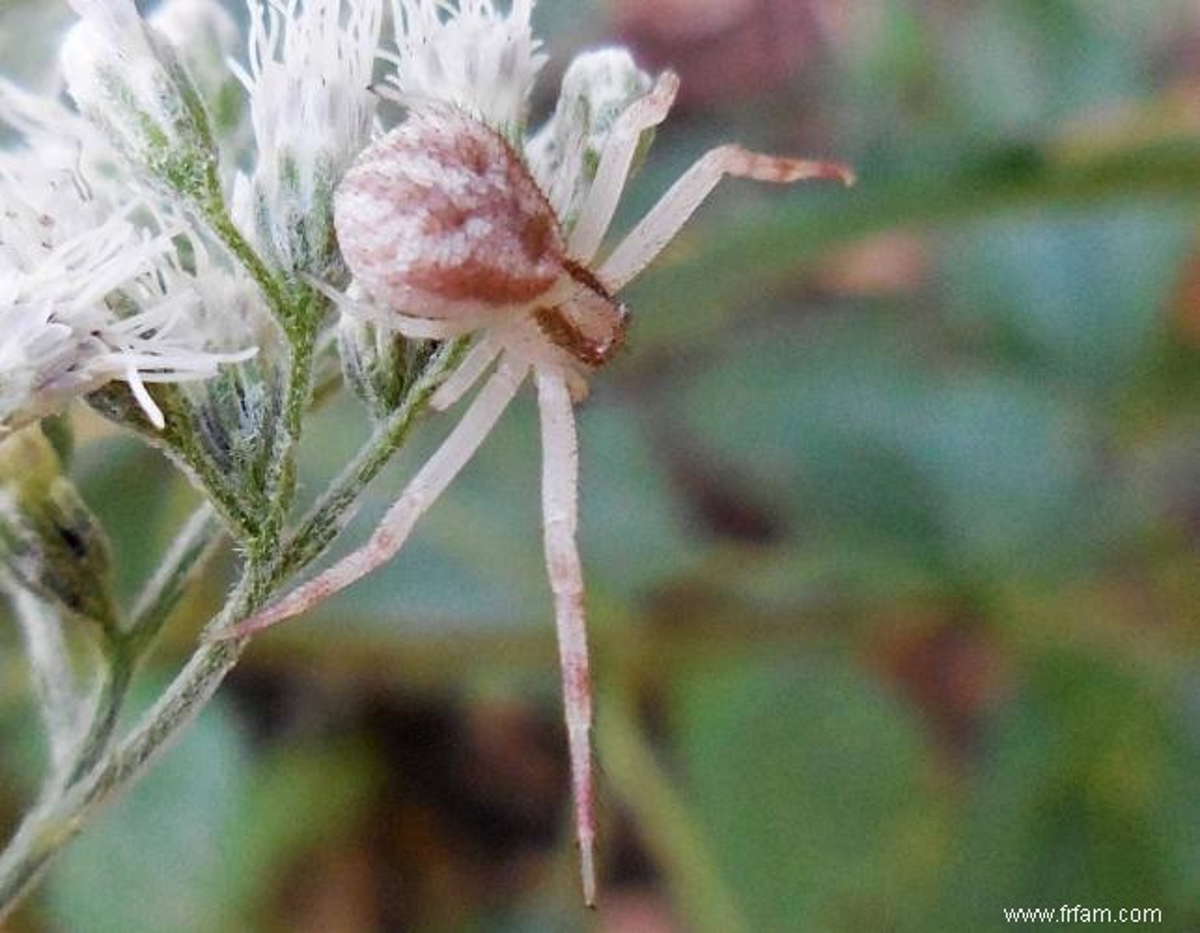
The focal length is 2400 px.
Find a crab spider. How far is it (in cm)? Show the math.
Pixel: (521, 314)
Opposite edges: (516, 152), (588, 902)
Apparent size = sqrt((588 - 516)^2 + (902 - 152)^2) = 753 px
Physical size ≈ 1.5 cm
Depth = focal length * physical size / apparent size = 2400 * 1.5 / 753 = 4.8 cm
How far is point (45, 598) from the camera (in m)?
0.047
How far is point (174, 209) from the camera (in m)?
0.047
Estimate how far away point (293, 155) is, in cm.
4.7
